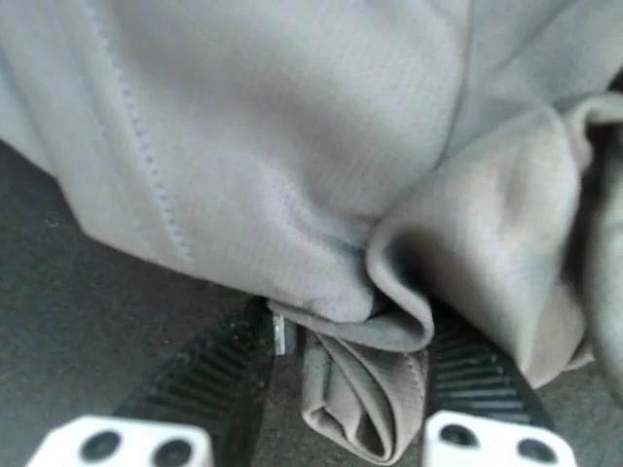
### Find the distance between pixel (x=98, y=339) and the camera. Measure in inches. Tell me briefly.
Pixel (x=98, y=339) lies at roughly 5.9 inches from the camera.

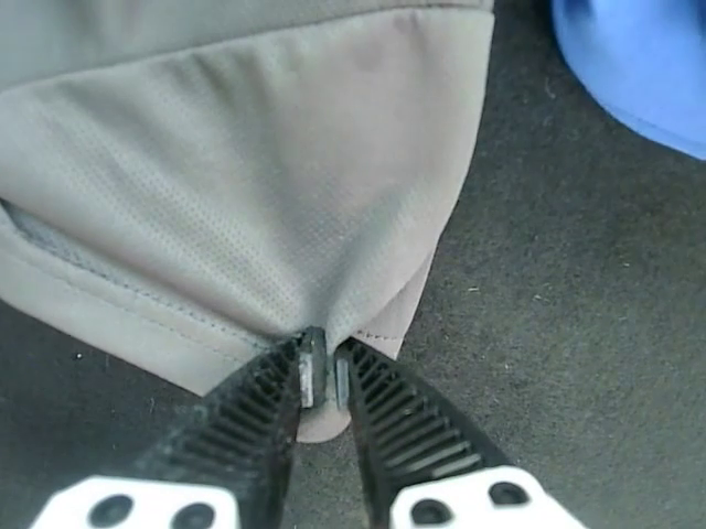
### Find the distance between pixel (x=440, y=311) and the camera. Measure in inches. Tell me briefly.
Pixel (x=440, y=311) lies at roughly 6.4 inches from the camera.

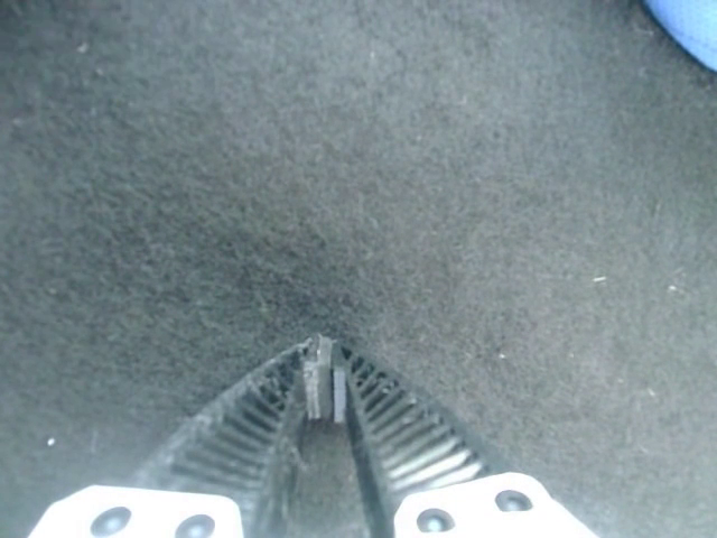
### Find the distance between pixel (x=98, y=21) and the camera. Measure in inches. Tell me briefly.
Pixel (x=98, y=21) lies at roughly 4.4 inches from the camera.

